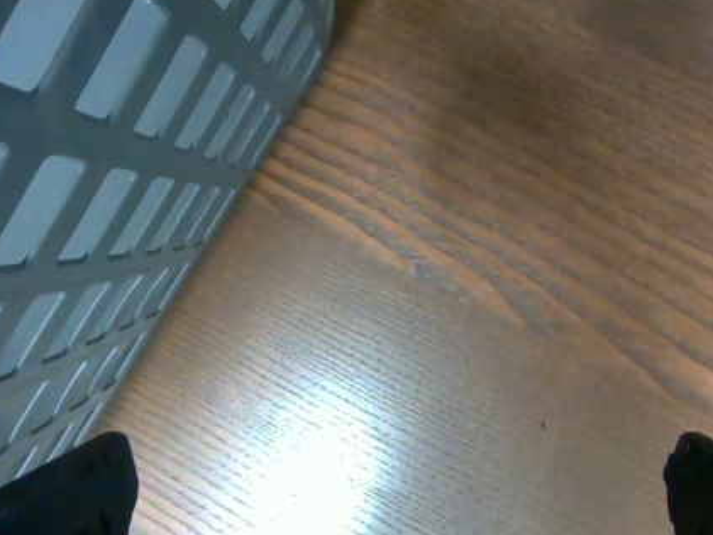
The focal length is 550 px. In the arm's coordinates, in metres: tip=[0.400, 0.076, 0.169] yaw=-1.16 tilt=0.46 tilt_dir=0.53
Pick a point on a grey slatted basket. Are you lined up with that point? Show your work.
Grey slatted basket: at (77, 93)
Going straight down, the gripper lands at: (415, 338)
Gap right in the picture ≈ -0.069 m
Gap up in the picture ≈ 0.070 m
Picture right, in the arm's axes = (cos(yaw), sin(yaw)) = (cos(-1.16), sin(-1.16)) = (0.399, -0.917)
Picture up, in the arm's axes = (-sin(yaw), cos(yaw)) = (0.917, 0.399)
Move = gap right * picture right + gap up * picture up = -0.069 * (0.399, -0.917) + 0.070 * (0.917, 0.399) = (0.037, 0.091) m
Goal = tip + move = (0.400, 0.076) + (0.037, 0.091) = (0.437, 0.167) m
Length of the move = sqrt(0.037^2 + 0.091^2) = 0.098 m
Lined up (within 0.02 m)? 0.098 >= 0.02, so no
